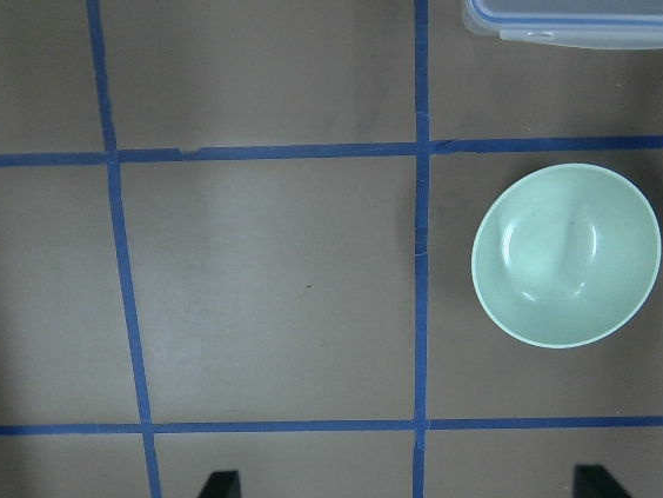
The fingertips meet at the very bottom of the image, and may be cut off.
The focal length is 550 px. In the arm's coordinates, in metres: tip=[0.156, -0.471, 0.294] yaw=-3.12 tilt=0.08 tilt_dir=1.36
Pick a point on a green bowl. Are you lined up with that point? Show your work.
Green bowl: pixel (566, 259)
Where the gripper would land: (385, 282)
Error right in the image ≈ 0.147 m
Error up in the image ≈ 0.016 m
Image right, in the arm's axes = (cos(yaw), sin(yaw)) = (cos(-3.12), sin(-3.12)) = (-1.000, -0.022)
Image up, in the arm's axes = (-sin(yaw), cos(yaw)) = (0.022, -1.000)
Move = error right · image right + error up · image up = 0.147 · (-1.000, -0.022) + 0.016 · (0.022, -1.000) = (-0.147, -0.019) m
New position = tip + move = (0.156, -0.471) + (-0.147, -0.019) = (0.009, -0.490) m
Distance to move = √((-0.147)² + (-0.019)²) = 0.148 m
Lined up (within 0.02 m)? 0.148 ≥ 0.02, so no
